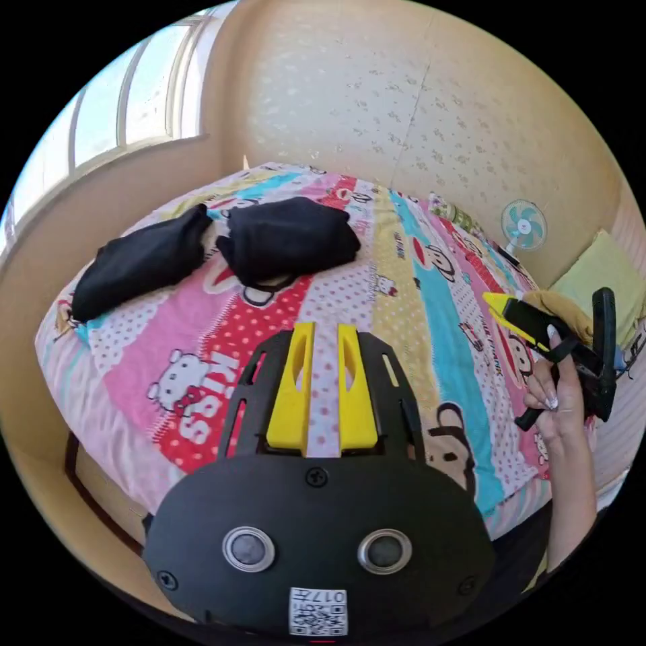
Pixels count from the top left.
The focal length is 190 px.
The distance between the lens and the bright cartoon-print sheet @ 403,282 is 0.384 m.
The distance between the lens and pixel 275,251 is 0.297 m.
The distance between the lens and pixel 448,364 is 0.278 m.
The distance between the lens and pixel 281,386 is 0.081 m.
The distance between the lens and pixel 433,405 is 0.228 m.
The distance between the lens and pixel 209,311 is 0.259 m.
